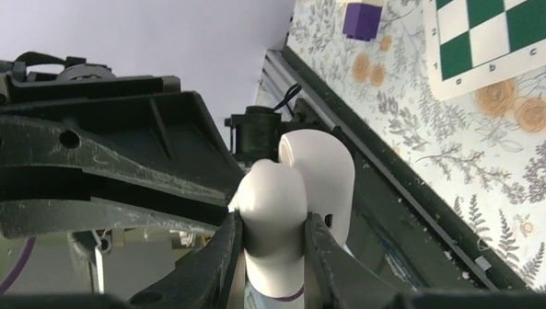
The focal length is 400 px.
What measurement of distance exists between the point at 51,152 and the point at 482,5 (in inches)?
14.40

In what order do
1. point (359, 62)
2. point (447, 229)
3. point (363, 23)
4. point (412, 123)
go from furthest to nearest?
point (359, 62)
point (363, 23)
point (412, 123)
point (447, 229)

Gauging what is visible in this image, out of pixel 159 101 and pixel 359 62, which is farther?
pixel 359 62

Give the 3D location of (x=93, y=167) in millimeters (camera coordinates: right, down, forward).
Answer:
(-77, 6, 170)

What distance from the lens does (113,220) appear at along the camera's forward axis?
179 millimetres

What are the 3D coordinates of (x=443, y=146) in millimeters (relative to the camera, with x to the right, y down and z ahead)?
(172, -8, 400)

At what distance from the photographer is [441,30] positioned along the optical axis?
40.4 centimetres

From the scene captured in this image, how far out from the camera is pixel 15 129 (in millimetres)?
167

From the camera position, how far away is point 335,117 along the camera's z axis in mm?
596

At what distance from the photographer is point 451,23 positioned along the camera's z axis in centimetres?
39.2

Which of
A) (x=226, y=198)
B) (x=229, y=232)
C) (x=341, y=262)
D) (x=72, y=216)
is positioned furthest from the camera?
(x=72, y=216)

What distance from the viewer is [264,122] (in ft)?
1.869

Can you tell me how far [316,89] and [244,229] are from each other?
0.542m

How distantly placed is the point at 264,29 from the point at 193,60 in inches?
6.27

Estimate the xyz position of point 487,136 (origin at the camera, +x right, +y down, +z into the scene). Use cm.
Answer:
(19.2, -1.6, 35.3)

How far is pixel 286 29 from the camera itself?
2.767 feet

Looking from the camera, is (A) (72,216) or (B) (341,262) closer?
(B) (341,262)

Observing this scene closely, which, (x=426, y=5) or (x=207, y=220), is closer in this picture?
(x=207, y=220)

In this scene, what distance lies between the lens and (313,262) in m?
0.101

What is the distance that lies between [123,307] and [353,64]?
0.548 metres

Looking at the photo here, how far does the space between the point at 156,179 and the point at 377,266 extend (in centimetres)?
39.2

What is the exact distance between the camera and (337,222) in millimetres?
157

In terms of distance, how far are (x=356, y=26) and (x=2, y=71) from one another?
38.4 cm
